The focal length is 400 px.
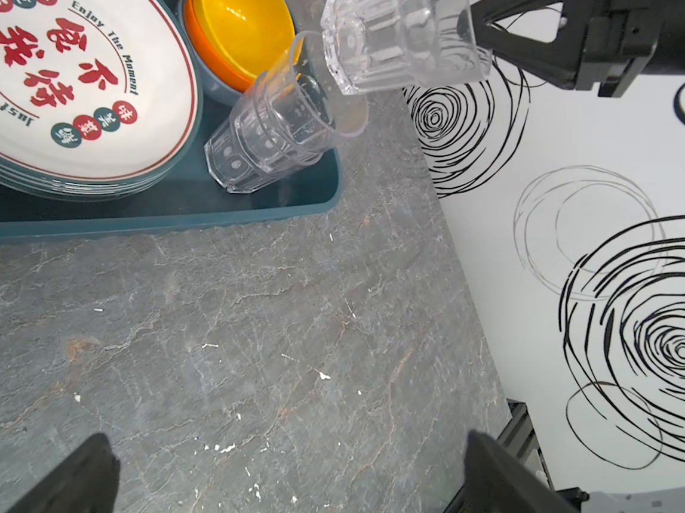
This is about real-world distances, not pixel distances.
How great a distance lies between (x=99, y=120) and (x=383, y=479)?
414 millimetres

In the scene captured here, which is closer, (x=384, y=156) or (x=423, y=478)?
(x=423, y=478)

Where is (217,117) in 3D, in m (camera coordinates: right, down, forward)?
(-0.128, -0.133, 0.385)

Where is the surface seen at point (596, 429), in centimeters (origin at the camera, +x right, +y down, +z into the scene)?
(39.5, 25.2, 71.7)

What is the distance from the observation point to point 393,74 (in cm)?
26.5

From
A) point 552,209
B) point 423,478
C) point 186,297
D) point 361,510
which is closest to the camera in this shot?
point 186,297

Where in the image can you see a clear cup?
(404, 5)

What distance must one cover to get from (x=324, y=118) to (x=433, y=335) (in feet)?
1.261

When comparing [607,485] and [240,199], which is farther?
[607,485]

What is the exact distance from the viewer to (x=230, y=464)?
1.028ft

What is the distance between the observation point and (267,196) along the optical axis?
1.343 feet

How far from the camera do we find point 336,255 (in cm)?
48.1

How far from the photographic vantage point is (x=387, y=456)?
45.7 cm

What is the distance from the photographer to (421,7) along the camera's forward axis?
0.237 metres

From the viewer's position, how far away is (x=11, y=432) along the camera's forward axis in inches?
8.40

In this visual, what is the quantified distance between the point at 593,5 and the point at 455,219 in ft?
1.927

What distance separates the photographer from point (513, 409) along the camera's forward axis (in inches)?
29.96

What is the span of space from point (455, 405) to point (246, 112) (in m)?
0.471

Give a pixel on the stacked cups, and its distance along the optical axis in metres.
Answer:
(276, 130), 0.309 metres
